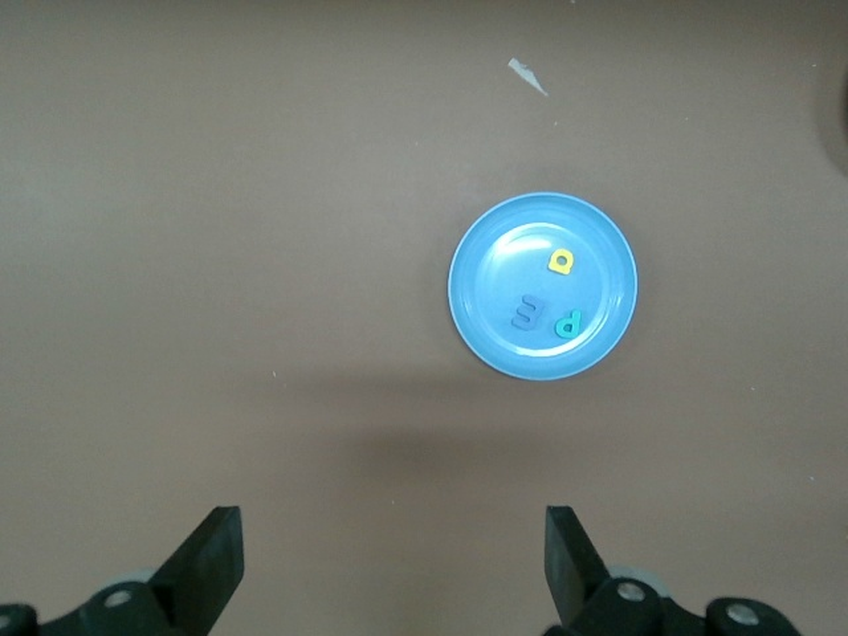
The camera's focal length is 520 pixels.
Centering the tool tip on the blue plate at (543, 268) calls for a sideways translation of 13.4 cm to the right.
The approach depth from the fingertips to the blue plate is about 39.6 cm.
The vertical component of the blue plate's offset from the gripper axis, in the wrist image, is 8.8 cm up.
